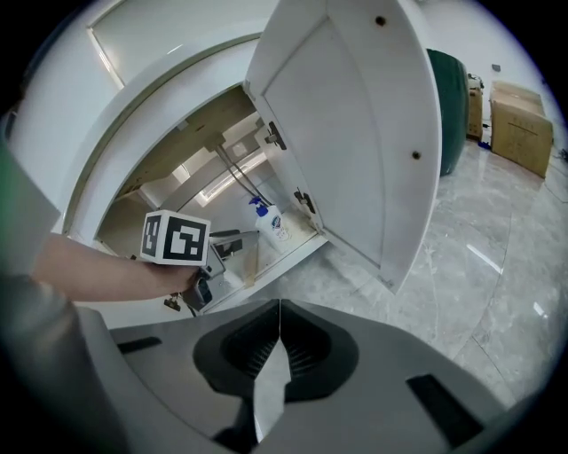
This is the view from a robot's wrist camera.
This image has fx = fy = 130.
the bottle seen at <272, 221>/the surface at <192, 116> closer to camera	surface at <192, 116>
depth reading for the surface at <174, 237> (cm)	14
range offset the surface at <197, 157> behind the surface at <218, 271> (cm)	38
